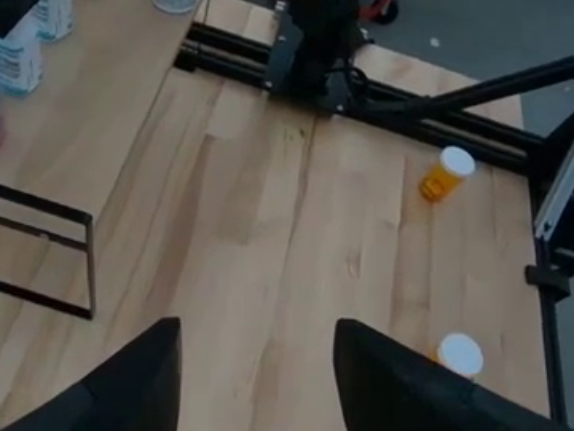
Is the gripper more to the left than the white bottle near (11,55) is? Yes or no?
No
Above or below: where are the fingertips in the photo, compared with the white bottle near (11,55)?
Below
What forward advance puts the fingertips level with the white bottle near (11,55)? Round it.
37 centimetres
